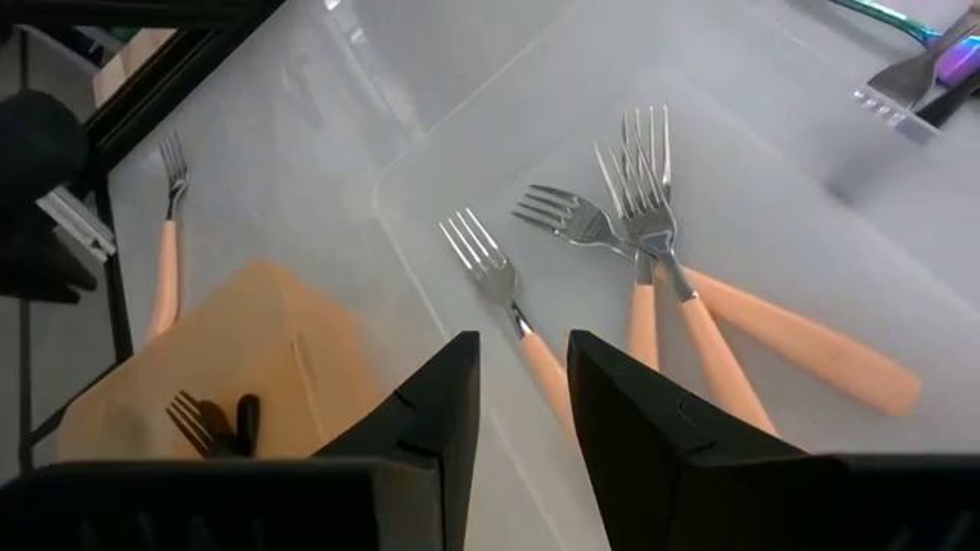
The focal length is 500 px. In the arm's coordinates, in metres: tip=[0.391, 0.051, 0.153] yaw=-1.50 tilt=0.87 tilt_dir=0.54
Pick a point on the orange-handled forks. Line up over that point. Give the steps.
Orange-handled forks: pixel (674, 267)
Going straight down, the gripper lands at: (662, 421)
Gap right in the image ~ 0.017 m
Gap up in the image ~ 0.070 m
Image right, in the arm's axes = (cos(yaw), sin(yaw)) = (cos(-1.50), sin(-1.50)) = (0.071, -0.997)
Image up, in the arm's axes = (-sin(yaw), cos(yaw)) = (0.997, 0.071)
Move = gap right * image right + gap up * image up = 0.017 * (0.071, -0.997) + 0.070 * (0.997, 0.071) = (0.071, -0.012) m
New position = tip + move = (0.391, 0.051) + (0.071, -0.012) = (0.462, 0.039) m
Distance to move = sqrt(0.071**2 + (-0.012)**2) = 0.072 m
Lined up to begin with (within 0.02 m)? 0.072 >= 0.02, so no
